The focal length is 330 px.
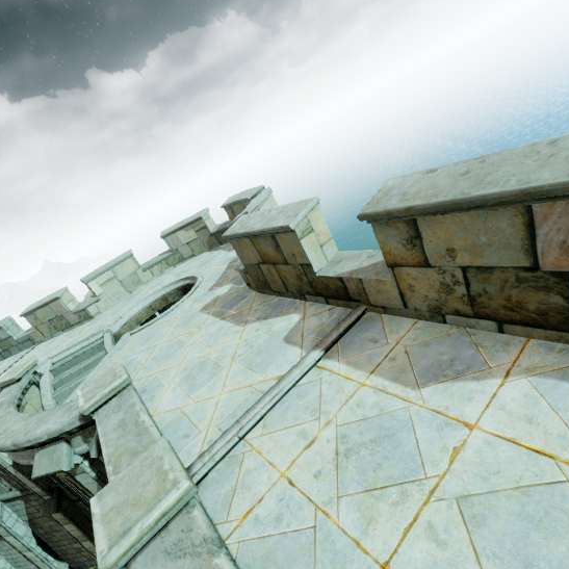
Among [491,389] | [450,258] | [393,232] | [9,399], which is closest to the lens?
[491,389]

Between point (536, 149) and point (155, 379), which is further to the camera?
point (155, 379)

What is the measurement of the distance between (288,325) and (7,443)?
5.99 metres

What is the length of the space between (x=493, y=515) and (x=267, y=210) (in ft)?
16.8

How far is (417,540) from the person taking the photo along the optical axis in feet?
6.86

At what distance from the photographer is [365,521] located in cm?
232

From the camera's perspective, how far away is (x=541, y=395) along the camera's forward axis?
256cm

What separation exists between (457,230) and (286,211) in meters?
2.82

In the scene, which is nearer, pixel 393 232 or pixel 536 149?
pixel 536 149

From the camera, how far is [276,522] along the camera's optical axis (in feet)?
8.56

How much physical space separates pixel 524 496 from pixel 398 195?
2.66 metres

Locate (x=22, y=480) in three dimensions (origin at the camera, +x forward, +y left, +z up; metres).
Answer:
(11.99, 9.90, -7.40)

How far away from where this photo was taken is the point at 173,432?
4.31 meters

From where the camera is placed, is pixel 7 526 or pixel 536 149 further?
pixel 7 526

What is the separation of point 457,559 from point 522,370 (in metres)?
1.61

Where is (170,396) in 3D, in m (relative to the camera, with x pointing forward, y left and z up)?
(5.15, 1.82, -1.79)

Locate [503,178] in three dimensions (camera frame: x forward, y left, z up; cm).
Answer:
(261, -167, 80)

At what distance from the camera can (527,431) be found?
2.38m

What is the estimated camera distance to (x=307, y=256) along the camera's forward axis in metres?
5.00

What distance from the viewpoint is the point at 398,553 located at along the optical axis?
6.79ft

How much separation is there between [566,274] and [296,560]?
2.91m

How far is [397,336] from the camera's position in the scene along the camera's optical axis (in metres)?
3.93

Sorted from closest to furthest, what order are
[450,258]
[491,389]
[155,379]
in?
[491,389], [450,258], [155,379]
